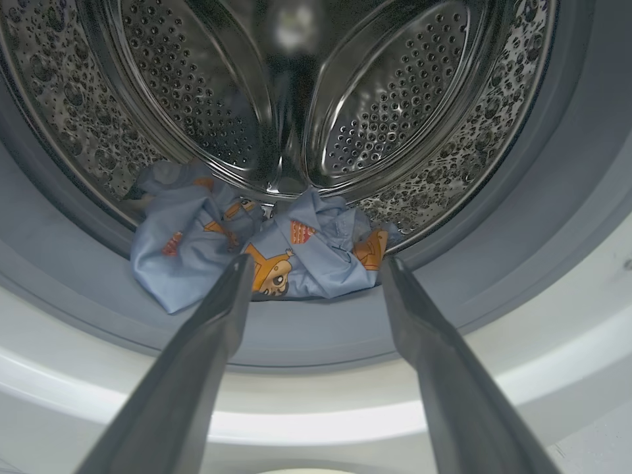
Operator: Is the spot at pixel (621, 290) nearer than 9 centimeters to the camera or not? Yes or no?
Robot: no
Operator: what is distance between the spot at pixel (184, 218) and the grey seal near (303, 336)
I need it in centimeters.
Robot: Looks like 12.4 centimeters.
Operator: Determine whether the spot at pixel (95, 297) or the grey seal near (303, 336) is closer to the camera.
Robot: The spot at pixel (95, 297) is the nearer one.
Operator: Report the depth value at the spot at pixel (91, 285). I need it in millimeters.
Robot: Roughly 193 millimeters from the viewpoint.
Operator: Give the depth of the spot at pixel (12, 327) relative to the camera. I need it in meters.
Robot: Estimated at 0.193 meters.
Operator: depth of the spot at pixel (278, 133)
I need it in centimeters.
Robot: It's about 47.0 centimeters away.
